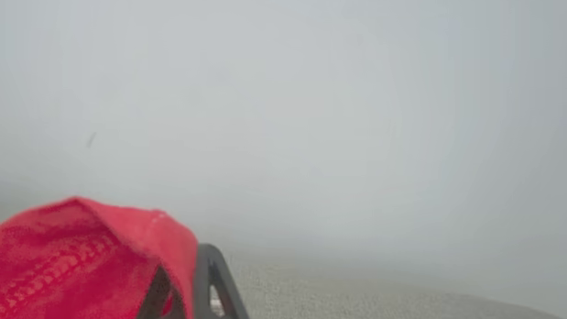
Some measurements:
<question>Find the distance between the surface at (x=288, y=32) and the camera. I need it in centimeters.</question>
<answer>39.9 cm.</answer>
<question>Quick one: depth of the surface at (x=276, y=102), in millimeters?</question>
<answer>423 mm.</answer>
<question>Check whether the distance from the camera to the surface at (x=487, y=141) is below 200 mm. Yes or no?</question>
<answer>No.</answer>
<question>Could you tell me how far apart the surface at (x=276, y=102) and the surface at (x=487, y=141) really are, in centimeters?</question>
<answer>19.1 cm.</answer>
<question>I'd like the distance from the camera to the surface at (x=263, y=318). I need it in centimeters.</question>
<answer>28.3 cm.</answer>
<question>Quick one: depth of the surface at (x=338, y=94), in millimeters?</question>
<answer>421 mm.</answer>
